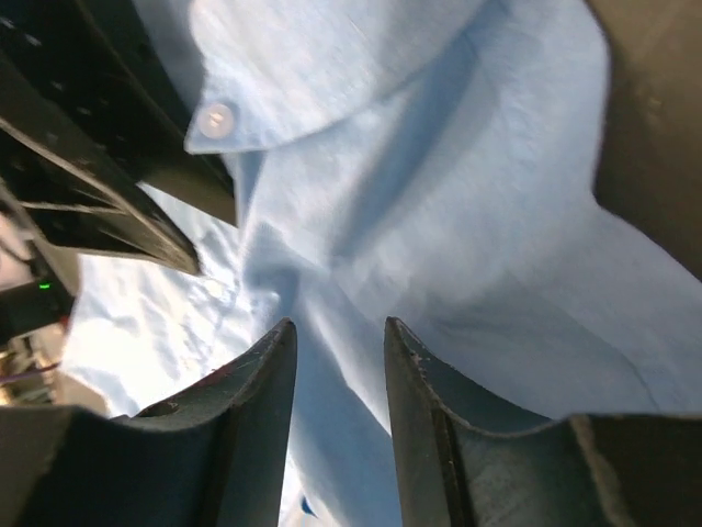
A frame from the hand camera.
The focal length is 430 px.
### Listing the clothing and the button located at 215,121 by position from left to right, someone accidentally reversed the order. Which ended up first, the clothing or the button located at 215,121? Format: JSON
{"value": "the clothing"}

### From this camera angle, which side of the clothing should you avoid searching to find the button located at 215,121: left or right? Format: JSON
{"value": "right"}

